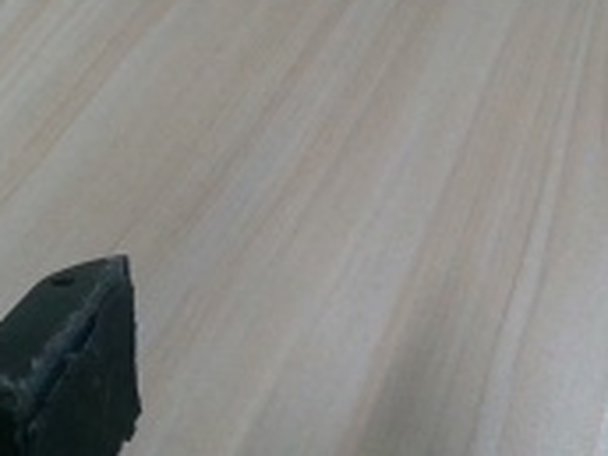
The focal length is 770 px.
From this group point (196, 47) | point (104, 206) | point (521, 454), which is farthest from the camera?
point (196, 47)

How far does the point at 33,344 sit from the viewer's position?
0.073 m

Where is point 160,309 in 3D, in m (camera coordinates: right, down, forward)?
(-0.029, 0.016, 0.153)

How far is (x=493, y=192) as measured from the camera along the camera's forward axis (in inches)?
6.99

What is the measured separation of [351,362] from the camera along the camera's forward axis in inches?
5.95

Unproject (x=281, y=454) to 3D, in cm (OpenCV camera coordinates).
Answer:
(-0.4, 4.2, 14.0)

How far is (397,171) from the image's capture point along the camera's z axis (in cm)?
17.8

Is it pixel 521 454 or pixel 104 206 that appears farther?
pixel 104 206

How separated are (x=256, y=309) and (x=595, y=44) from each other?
0.123 m

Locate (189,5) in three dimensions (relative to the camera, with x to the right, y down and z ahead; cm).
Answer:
(-2.9, -5.7, 20.0)

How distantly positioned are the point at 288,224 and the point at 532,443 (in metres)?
0.067

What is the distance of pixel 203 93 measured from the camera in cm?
18.5

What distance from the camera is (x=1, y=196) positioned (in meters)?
0.164

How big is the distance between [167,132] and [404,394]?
0.261 ft

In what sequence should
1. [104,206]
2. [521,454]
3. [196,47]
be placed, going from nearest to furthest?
[521,454], [104,206], [196,47]

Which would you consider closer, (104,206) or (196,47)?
(104,206)

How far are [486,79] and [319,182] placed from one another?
0.184ft

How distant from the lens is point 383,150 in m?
0.181

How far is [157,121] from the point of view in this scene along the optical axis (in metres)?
0.179

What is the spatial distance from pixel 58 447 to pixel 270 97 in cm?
12.7

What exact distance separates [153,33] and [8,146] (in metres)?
0.047

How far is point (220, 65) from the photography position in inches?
7.49
